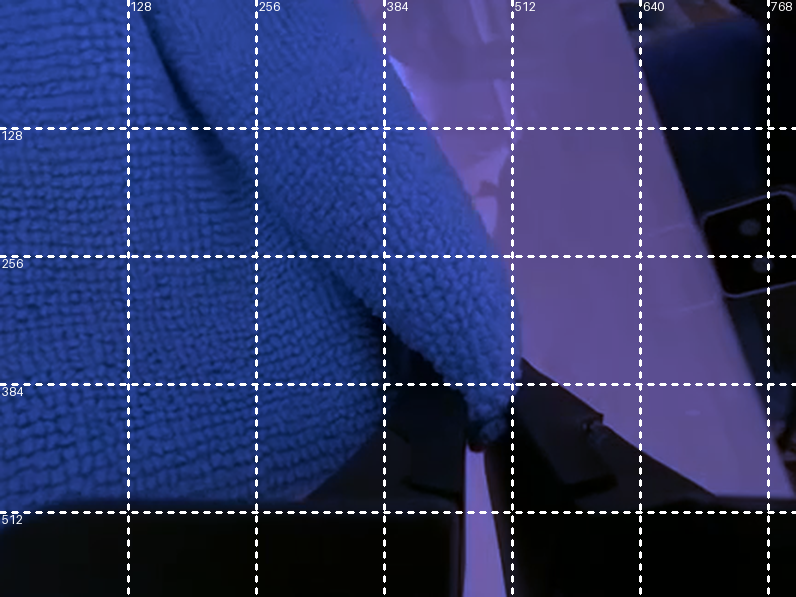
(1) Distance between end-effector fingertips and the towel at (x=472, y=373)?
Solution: 2.0 cm
